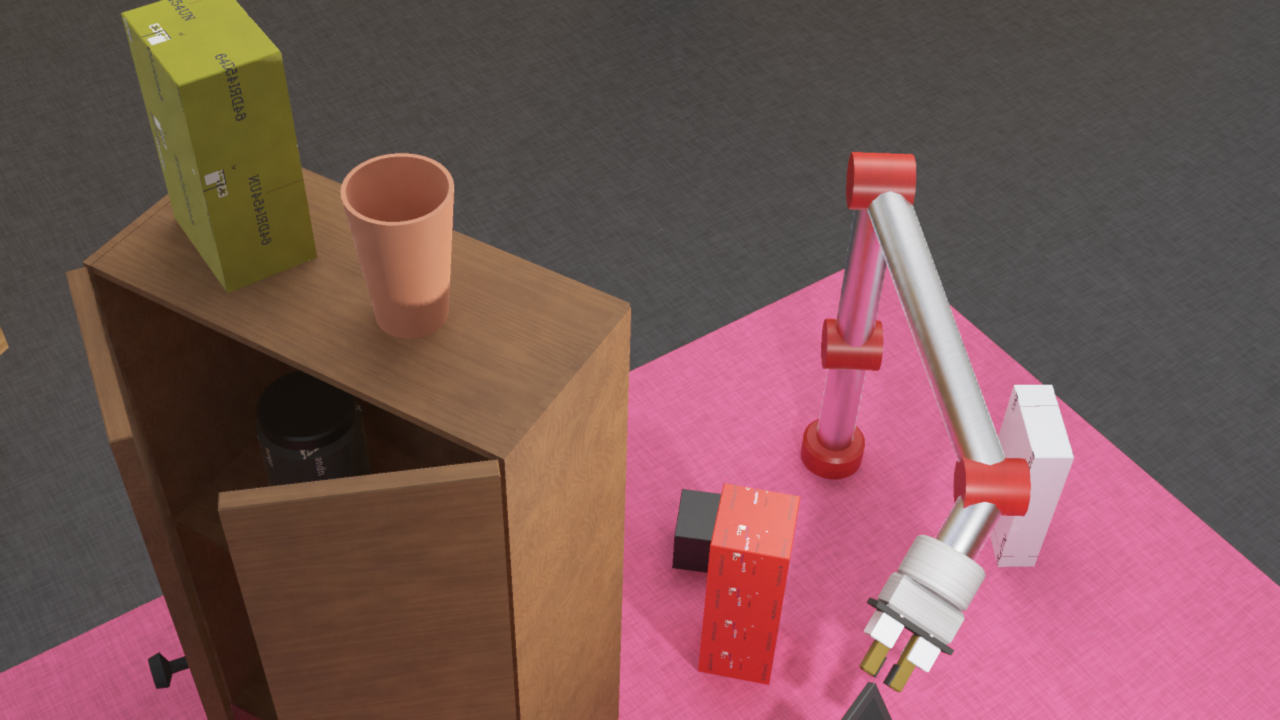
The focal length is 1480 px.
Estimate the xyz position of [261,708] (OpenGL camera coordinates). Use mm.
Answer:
(-362, -333, -1418)

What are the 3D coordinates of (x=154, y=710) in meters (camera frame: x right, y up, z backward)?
(-0.465, -0.336, -1.421)

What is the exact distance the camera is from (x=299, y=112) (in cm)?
308.1

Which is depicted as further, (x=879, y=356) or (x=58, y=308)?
(x=58, y=308)

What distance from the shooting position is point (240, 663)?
1.406 metres

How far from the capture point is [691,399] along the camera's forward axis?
171.8 cm

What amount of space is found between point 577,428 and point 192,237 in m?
0.298

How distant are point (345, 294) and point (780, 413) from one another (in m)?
0.800

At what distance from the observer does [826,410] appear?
158.8cm

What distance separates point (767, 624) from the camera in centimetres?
138.4

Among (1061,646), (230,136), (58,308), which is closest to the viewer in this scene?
(230,136)

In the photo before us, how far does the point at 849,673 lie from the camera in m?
1.469

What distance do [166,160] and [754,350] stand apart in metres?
0.914

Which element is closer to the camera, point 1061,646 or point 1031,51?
point 1061,646

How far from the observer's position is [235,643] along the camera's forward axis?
1384 mm

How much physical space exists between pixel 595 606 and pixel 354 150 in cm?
199.2

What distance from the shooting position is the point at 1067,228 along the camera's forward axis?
288.8cm

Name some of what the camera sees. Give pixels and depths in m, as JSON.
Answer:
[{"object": "box", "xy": [746, 582], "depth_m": 1.345}]
